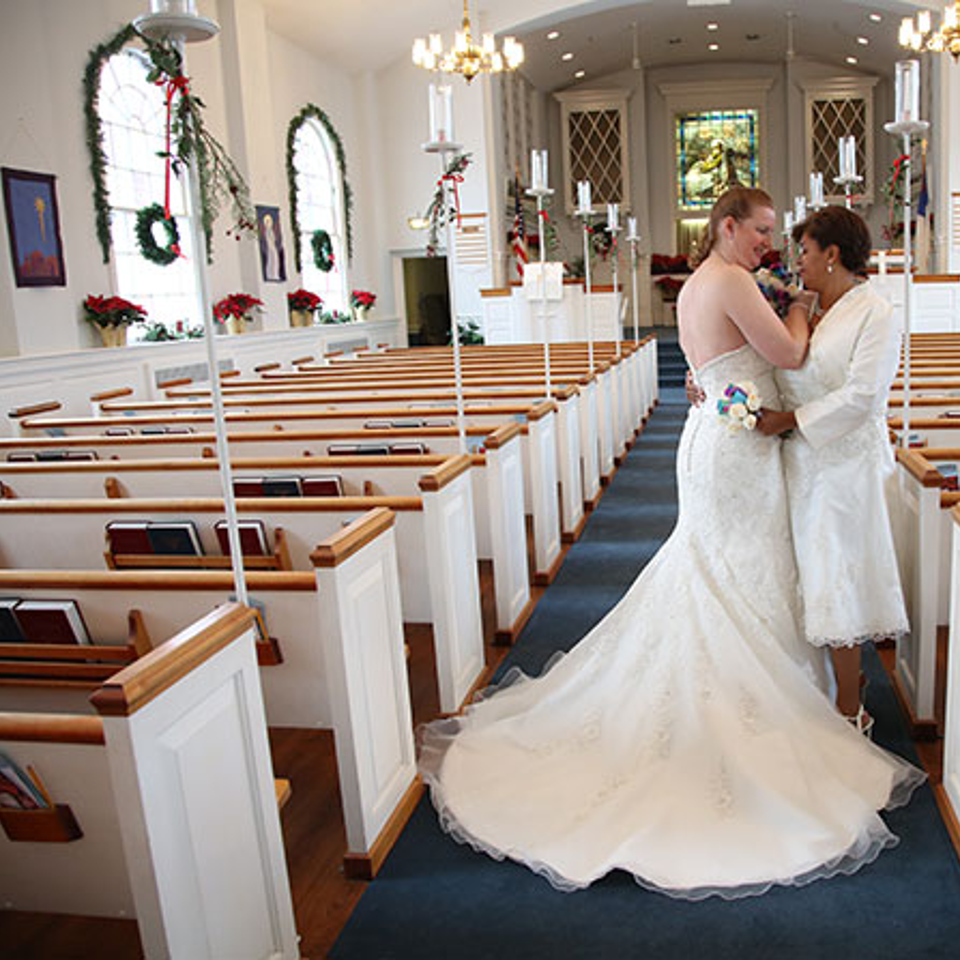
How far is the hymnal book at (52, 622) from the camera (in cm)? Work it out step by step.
Opposite edges: (18, 621), (84, 622)
Actual span: about 18.6 cm
Span in the image = sqrt((84 - 18)^2 + (622 - 621)^2) = 66 px
Focal length: about 940 px
Distance from the camera = focal length * actual span / span in the image = 940 * 18.6 / 66 = 264.9 cm
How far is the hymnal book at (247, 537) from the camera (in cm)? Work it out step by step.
Opposite edges: (217, 537), (268, 539)
Actual span: about 18.2 cm
Span in the image = sqrt((268 - 217)^2 + (539 - 537)^2) = 51 px
Distance from the camera = focal length * actual span / span in the image = 940 * 18.2 / 51 = 335.5 cm
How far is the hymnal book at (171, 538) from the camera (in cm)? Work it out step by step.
Opposite edges: (149, 539), (200, 539)
Actual span: about 17.8 cm
Span in the image = 200 - 149 = 51 px
Distance from the camera = focal length * actual span / span in the image = 940 * 17.8 / 51 = 328.1 cm
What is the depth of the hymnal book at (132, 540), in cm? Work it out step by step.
Opposite edges: (105, 538), (149, 538)
Actual span: about 15.3 cm
Span in the image = 149 - 105 = 44 px
Distance from the camera = focal length * actual span / span in the image = 940 * 15.3 / 44 = 326.9 cm
